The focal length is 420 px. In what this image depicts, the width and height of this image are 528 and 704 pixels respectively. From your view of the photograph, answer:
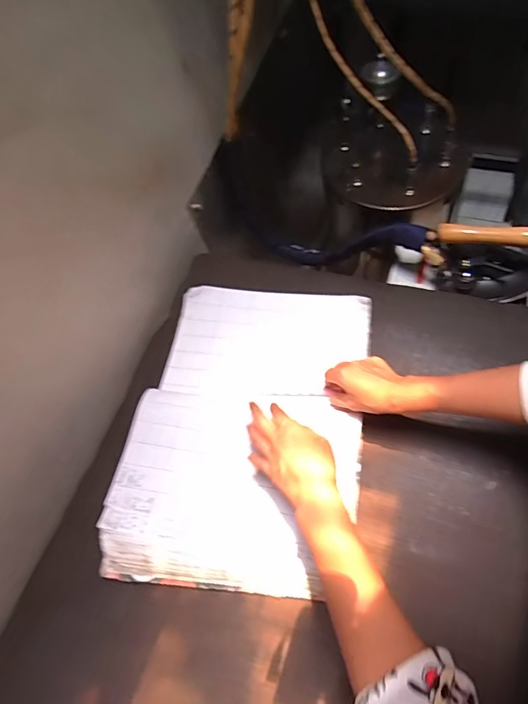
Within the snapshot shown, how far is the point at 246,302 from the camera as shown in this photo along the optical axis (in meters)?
0.713

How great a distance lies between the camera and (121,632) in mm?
555

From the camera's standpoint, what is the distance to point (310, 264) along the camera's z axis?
0.925 meters

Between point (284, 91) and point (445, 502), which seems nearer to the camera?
point (445, 502)

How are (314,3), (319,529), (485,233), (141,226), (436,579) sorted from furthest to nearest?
(314,3) → (141,226) → (485,233) → (436,579) → (319,529)

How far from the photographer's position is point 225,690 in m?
0.501

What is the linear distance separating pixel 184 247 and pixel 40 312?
0.279 metres

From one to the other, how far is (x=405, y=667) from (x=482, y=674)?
0.289 metres

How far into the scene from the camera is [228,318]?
2.331 feet

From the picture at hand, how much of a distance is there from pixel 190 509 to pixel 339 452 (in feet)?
0.677

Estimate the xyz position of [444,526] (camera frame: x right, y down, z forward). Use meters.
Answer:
(0.243, 0.231, 0.525)

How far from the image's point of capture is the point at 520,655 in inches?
17.36

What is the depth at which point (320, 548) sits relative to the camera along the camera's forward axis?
36.6 centimetres

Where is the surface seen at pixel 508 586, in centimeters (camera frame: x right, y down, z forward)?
(30.7, 29.2, 47.8)

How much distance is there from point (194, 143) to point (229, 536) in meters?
0.620

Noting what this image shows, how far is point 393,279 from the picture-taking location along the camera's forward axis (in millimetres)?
741

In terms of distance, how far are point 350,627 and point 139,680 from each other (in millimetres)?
334

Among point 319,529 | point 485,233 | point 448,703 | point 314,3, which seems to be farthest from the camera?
point 314,3

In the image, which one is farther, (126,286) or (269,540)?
(126,286)

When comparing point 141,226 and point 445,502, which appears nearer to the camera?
point 445,502

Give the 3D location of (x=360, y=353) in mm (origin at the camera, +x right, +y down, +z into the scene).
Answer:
(158, 2, 643)

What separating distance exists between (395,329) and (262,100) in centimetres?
77.3

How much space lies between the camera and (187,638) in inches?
21.00
